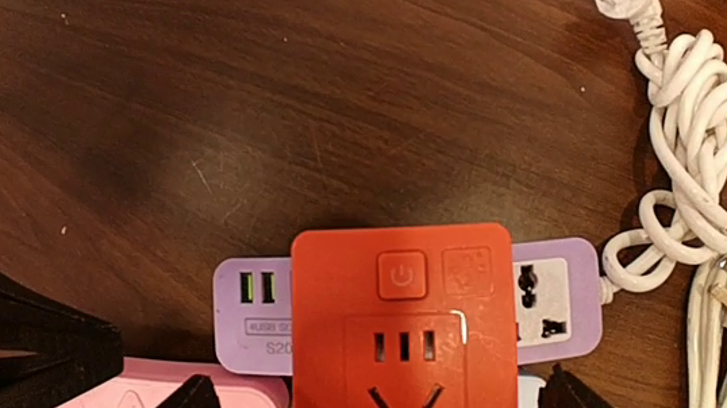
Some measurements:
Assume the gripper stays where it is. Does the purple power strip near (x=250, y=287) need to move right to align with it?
Yes

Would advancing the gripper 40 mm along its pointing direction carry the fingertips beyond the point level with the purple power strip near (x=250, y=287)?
No

